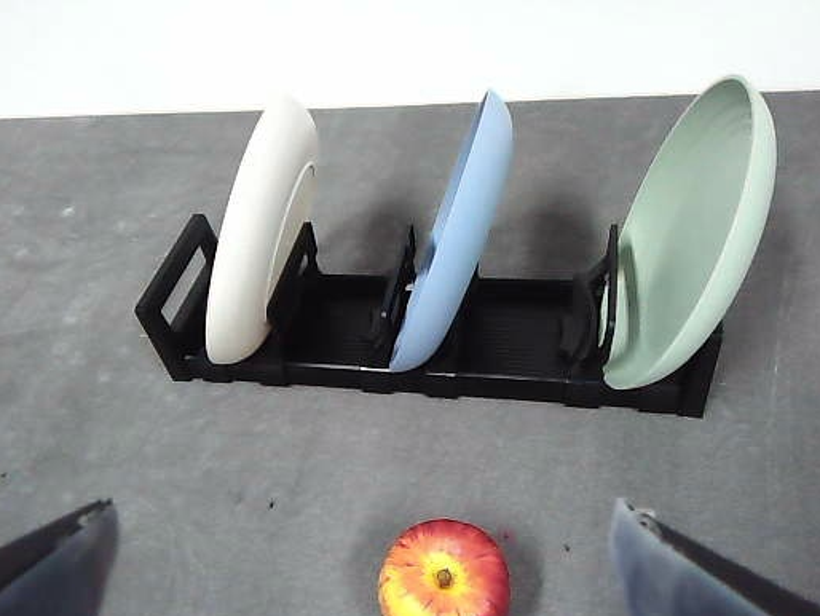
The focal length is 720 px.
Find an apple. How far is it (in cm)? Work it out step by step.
Pixel: (444, 578)
Opposite edges: (378, 590), (509, 590)
Size in pixels = 509 - 378 = 131 px
Real size: about 6.8 cm
Depth = focal length * real size / size in pixels = 720 * 6.8 / 131 = 37.4 cm
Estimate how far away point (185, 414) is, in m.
0.558
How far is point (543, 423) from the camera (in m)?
0.501
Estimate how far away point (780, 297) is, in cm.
54.2
